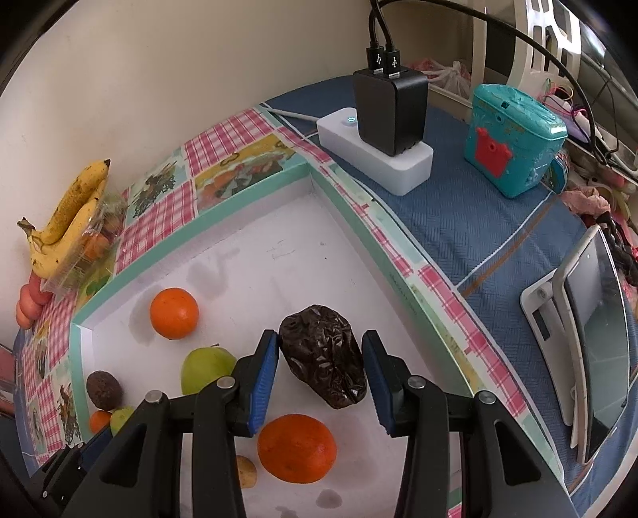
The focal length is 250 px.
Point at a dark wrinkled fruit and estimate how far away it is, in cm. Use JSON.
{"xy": [319, 348], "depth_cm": 10.5}
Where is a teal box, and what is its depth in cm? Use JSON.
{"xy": [512, 160], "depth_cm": 13.3}
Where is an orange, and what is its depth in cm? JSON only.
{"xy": [295, 445], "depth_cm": 8.8}
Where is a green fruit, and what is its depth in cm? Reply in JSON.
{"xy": [204, 365], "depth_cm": 10.6}
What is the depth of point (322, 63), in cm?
30.6
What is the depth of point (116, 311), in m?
0.177
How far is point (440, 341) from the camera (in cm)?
10.1
